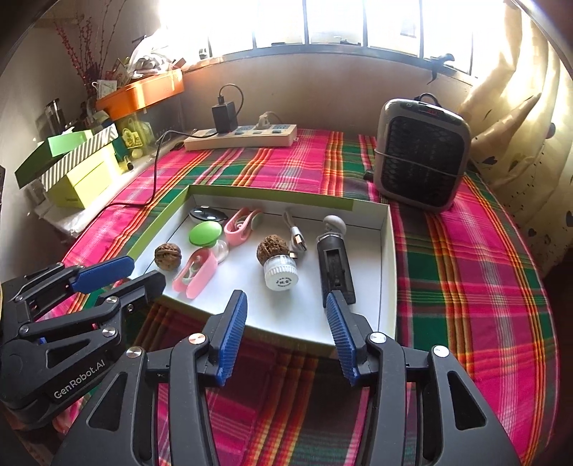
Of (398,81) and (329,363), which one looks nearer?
(329,363)

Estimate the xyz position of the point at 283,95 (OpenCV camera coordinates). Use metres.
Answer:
(-0.005, -0.367, 0.474)

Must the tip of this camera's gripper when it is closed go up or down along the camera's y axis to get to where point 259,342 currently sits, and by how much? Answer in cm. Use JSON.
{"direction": "down", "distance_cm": 4.1}

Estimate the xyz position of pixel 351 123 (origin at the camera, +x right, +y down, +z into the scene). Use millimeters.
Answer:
(164, -286, 468)

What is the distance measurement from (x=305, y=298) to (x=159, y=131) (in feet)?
1.984

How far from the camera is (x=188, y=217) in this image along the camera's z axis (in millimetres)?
264

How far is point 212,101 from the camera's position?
525 millimetres

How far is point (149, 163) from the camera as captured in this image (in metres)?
0.455

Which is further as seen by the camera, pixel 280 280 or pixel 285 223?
pixel 285 223

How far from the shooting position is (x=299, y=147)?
0.399 m

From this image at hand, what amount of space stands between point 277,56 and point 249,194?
1.415 ft

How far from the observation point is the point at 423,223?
0.767ft

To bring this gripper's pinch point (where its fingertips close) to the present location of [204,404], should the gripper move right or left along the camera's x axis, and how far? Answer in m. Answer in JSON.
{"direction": "left", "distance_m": 0.026}

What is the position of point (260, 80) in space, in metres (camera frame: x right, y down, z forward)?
(-0.063, -0.412, 0.458)

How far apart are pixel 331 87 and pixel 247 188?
389mm

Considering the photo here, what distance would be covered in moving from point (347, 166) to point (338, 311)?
297 mm

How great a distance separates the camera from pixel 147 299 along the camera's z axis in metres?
0.122

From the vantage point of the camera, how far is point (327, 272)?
0.172 metres

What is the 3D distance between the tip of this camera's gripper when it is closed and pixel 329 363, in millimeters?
62

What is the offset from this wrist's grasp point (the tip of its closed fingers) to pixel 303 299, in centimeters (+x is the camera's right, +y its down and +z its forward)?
(1.4, 1.2, 5.0)

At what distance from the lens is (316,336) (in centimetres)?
15.6

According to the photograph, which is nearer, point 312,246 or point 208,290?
point 208,290

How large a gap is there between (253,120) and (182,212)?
1.359ft

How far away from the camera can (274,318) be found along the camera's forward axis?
16.9 centimetres

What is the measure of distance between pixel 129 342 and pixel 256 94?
0.589 metres

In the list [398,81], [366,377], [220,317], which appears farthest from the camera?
[398,81]

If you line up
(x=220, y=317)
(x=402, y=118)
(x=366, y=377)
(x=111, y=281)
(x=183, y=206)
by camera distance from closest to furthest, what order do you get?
1. (x=366, y=377)
2. (x=220, y=317)
3. (x=111, y=281)
4. (x=402, y=118)
5. (x=183, y=206)
